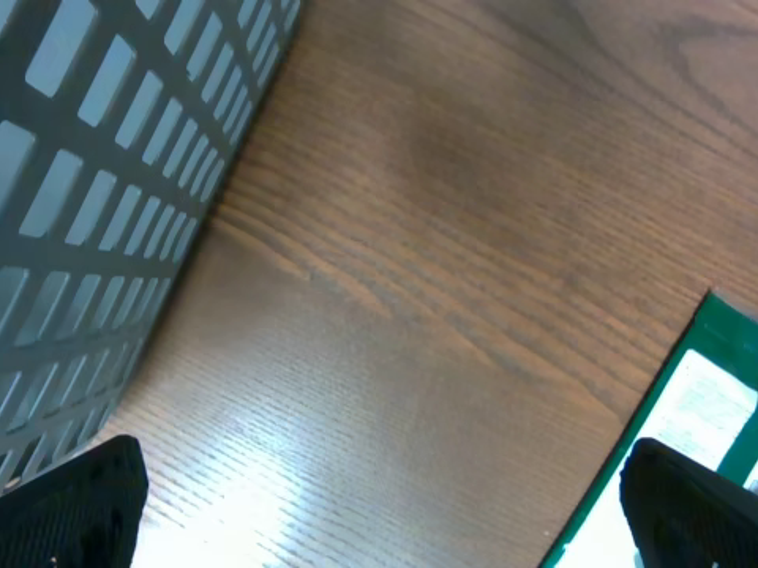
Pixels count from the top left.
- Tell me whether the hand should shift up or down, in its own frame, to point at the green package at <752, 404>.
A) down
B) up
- A) down
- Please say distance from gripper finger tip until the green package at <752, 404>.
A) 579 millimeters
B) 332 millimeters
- B) 332 millimeters
